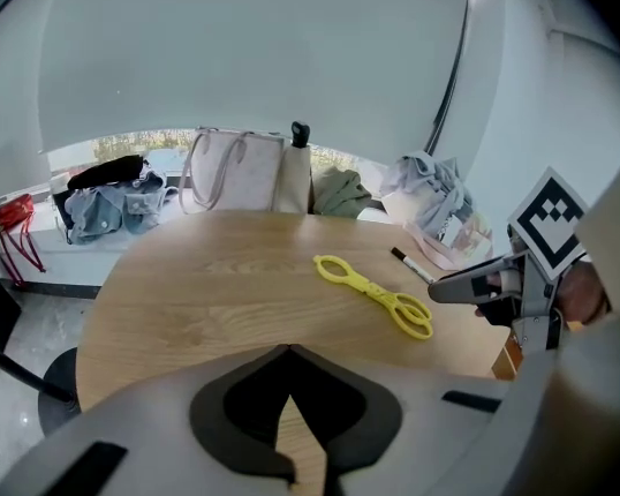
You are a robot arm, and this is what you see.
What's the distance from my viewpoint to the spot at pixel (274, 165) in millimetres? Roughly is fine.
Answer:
383
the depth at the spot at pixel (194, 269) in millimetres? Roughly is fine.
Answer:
216
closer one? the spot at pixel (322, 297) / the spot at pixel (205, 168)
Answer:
spot at pixel (322, 297)
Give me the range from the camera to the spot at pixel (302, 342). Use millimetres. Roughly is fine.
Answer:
178
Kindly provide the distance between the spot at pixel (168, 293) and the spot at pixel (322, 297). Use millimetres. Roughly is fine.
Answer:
207
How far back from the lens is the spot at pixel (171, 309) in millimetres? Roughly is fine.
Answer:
156
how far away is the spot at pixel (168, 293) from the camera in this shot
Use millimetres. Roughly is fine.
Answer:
171
